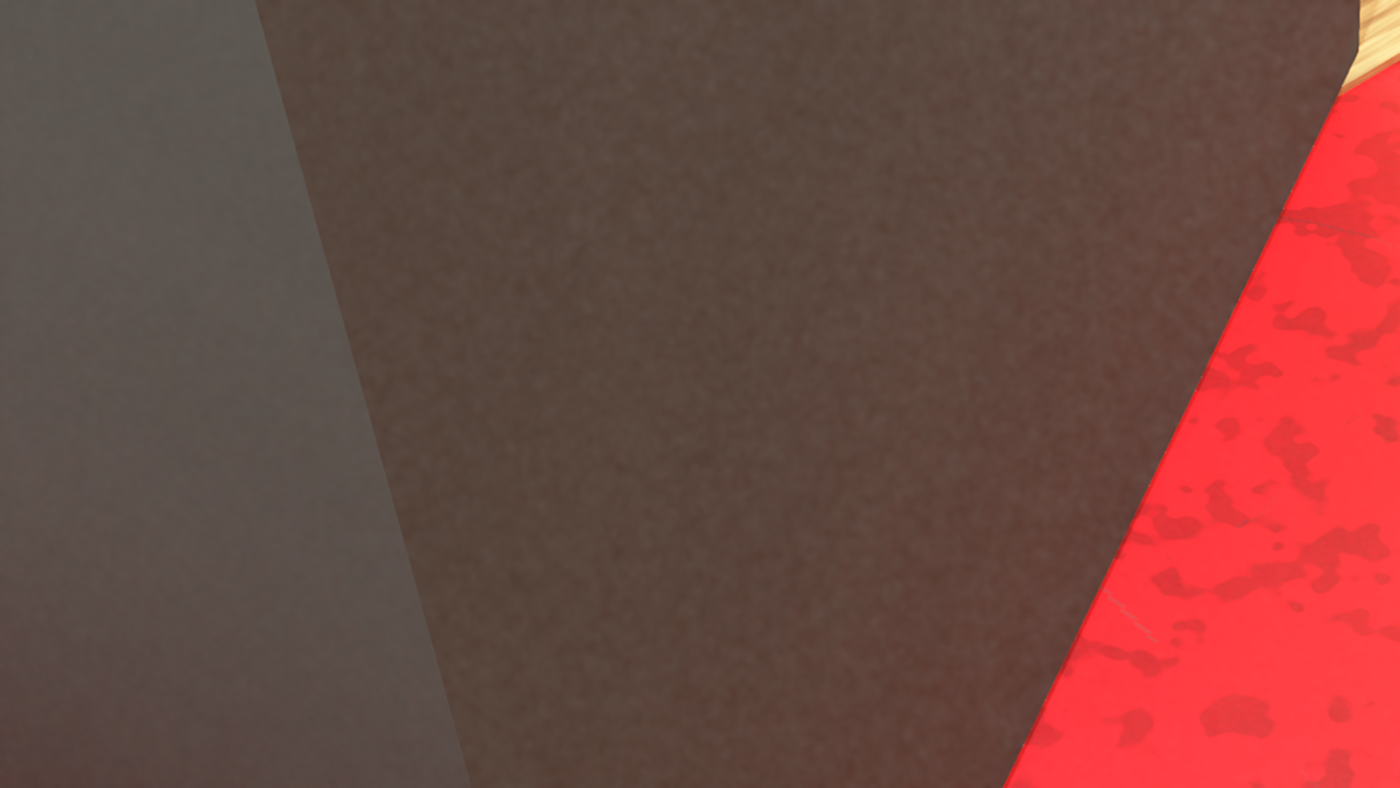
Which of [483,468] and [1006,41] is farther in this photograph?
[1006,41]

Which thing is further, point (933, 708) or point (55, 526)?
point (933, 708)

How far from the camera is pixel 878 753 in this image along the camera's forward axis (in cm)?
30.0

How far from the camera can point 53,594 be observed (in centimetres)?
22.2

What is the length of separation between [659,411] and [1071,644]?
14.4cm

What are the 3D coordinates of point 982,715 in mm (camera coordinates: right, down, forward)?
(33, 38, 332)

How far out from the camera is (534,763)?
0.731 ft

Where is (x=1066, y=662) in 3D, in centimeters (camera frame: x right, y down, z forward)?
(4.7, 3.5, 36.2)

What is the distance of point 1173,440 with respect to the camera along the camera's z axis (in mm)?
391

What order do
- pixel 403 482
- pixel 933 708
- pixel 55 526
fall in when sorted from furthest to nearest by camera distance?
pixel 933 708 → pixel 55 526 → pixel 403 482

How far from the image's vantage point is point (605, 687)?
0.23 metres

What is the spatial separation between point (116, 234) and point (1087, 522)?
0.635ft

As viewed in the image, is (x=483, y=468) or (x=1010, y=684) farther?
(x=1010, y=684)

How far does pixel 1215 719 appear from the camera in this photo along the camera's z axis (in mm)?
352

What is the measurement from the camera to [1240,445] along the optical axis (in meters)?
0.39

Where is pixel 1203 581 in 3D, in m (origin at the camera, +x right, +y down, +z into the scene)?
(0.066, 0.025, 0.370)

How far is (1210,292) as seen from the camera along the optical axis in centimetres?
39.3

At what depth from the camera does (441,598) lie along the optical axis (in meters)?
0.20

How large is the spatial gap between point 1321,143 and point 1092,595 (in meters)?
0.11

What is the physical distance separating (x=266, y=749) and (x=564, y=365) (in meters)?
0.04

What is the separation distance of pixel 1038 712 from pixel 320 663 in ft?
0.53

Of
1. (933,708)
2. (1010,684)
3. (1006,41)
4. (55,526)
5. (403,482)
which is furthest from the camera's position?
(1010,684)

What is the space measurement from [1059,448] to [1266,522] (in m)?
0.05
